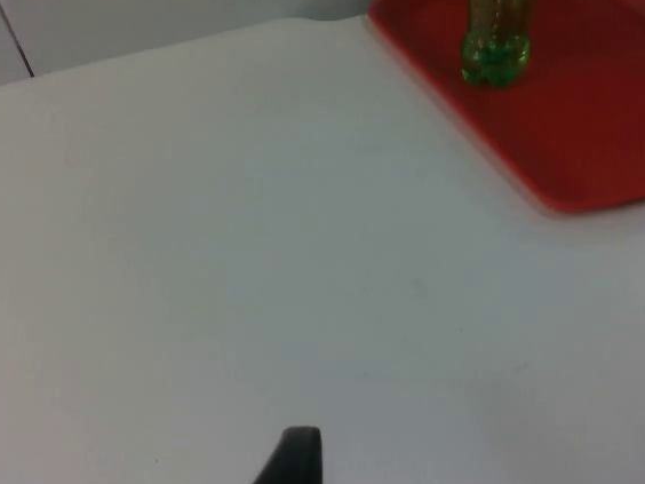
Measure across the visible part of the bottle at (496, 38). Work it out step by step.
Actual size ≈ 5.5 cm
Edge pixels: (465, 36), (528, 41)
Size in pixels = sqrt((528 - 465)^2 + (41 - 36)^2) = 63 px
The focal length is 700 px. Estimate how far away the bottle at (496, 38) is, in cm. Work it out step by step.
Depth = focal length * actual size / size in pixels = 700 * 5.5 / 63 = 61.1 cm
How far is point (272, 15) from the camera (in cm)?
73.7
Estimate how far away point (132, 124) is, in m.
0.644
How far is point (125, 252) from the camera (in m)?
0.542
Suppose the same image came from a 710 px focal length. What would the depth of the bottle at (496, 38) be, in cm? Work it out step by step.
Depth = focal length * actual size / size in pixels = 710 * 5.5 / 63 = 62.0 cm
